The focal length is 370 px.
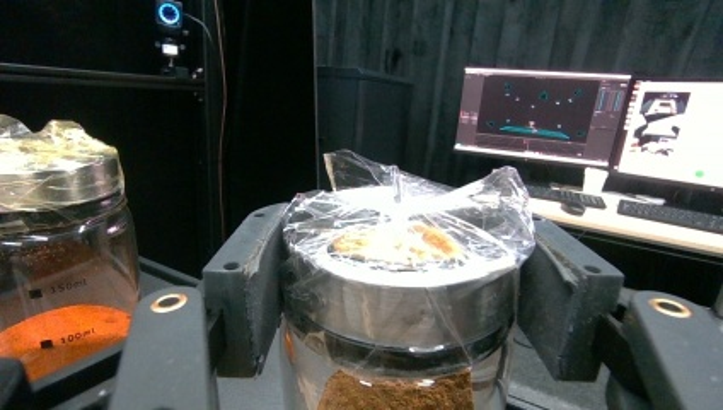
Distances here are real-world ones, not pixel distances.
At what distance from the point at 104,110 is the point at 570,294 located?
4.231 feet

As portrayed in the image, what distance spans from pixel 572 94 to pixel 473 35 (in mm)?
562

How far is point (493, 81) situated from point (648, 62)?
1.915ft

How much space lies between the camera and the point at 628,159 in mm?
1399

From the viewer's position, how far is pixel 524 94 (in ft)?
5.01

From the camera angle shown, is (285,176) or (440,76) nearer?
(285,176)

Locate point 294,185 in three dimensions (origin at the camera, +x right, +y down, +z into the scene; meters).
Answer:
(-0.252, -0.080, 1.407)

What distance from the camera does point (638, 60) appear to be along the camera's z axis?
146.1 centimetres

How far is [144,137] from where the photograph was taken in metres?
1.18

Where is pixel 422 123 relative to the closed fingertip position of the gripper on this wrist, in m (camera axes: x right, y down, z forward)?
(0.312, -0.439, 1.821)

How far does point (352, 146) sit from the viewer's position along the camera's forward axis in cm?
149.0

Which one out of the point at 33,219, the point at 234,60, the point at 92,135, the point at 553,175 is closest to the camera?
the point at 33,219

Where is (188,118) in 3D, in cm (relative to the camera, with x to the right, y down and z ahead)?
(-61.3, -31.2, 131.3)

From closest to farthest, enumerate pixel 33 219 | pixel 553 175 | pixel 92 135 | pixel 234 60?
pixel 33 219 < pixel 92 135 < pixel 234 60 < pixel 553 175

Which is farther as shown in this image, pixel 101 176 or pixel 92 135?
pixel 92 135

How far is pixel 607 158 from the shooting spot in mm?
1439

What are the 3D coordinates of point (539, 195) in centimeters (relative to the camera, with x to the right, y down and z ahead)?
(68.1, -4.1, 140.3)

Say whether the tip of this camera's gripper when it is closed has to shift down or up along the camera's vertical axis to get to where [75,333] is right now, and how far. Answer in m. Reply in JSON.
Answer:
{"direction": "down", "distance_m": 0.040}

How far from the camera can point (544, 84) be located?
1490mm

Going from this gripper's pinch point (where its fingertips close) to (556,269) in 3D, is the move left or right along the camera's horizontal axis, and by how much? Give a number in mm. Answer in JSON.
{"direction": "right", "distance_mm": 30}

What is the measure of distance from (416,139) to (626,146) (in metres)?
0.92

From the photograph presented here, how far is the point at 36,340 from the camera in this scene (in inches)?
5.27

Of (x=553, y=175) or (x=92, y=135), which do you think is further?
(x=553, y=175)

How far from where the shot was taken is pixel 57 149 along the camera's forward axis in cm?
13.9

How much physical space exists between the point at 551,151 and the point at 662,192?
42.2 centimetres

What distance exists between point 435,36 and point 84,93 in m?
1.50

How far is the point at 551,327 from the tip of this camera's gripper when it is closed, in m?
0.05
